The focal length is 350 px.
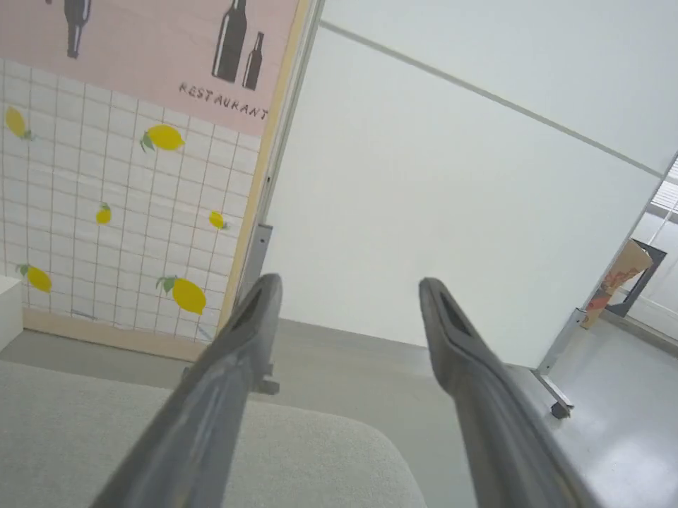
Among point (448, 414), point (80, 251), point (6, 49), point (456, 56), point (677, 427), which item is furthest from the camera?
point (677, 427)

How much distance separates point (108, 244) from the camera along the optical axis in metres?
0.762

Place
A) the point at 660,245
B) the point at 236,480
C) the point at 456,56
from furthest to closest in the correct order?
the point at 660,245 → the point at 456,56 → the point at 236,480

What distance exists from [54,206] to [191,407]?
2.865 feet

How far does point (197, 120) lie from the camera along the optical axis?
0.688 metres

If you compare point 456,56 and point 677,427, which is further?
point 677,427

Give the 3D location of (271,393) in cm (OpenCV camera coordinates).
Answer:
(-17.0, 35.7, 89.7)

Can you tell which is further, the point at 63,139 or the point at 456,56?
the point at 456,56

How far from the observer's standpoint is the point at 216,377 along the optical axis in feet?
0.235

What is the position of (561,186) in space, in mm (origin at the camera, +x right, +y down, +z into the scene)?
(653, -198, 1023)

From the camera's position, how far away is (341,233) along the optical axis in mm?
1008

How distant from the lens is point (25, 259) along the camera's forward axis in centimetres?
75.4

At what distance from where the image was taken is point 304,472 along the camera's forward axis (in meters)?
0.363

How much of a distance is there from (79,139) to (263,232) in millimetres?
451

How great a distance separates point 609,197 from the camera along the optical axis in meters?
1.053

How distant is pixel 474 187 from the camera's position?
99.6 cm

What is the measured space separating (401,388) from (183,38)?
1.060m

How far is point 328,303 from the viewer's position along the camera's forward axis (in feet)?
3.586

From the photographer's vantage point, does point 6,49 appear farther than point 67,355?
No

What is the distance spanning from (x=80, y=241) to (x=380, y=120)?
755mm

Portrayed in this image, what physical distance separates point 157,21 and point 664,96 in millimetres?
1280

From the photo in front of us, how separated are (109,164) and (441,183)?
0.803 metres

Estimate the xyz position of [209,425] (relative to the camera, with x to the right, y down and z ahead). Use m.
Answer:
(-0.024, 0.032, 0.065)
